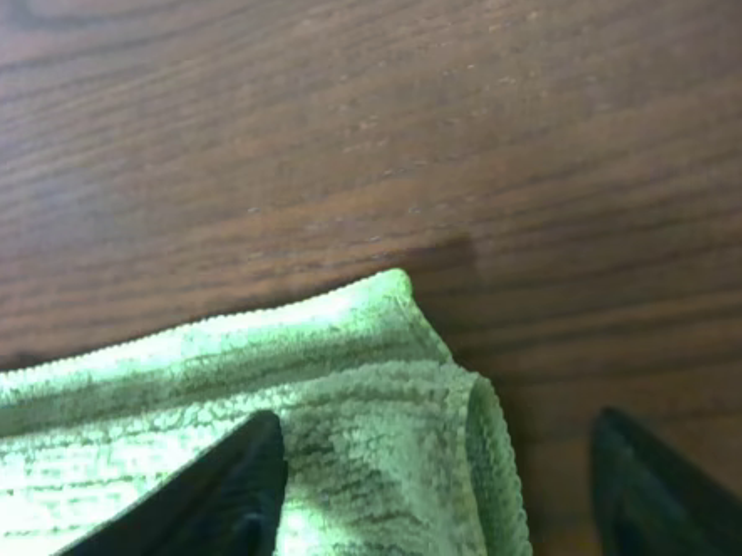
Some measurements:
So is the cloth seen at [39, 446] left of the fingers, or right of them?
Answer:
left
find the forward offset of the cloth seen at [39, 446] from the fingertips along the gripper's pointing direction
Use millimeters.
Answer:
25 millimeters
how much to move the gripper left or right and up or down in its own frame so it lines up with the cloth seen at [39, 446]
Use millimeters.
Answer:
94 millimeters left, 25 millimeters down
